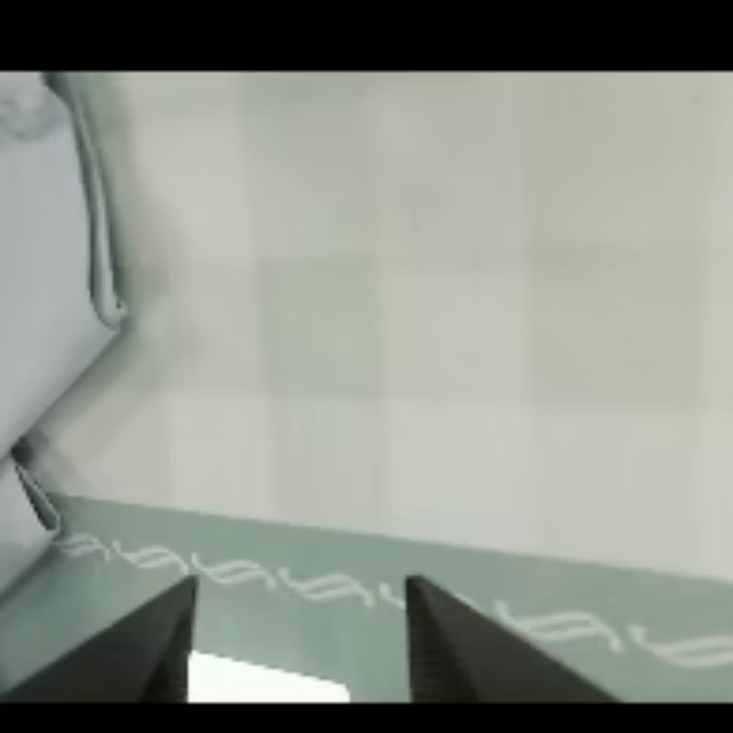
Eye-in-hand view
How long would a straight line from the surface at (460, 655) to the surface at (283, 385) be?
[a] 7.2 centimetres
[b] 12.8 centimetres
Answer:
b
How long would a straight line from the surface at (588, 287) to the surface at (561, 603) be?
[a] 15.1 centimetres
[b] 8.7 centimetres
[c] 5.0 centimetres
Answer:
b
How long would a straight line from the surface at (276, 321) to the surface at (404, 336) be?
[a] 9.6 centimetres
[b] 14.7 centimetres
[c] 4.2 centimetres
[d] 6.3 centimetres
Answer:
c
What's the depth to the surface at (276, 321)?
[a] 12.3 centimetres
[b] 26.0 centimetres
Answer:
b
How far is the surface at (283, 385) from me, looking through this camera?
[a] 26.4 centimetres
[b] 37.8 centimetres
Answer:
a
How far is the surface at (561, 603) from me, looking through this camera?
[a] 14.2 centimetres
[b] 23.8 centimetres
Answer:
b
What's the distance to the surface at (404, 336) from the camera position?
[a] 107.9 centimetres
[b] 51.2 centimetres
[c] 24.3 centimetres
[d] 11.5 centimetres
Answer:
c
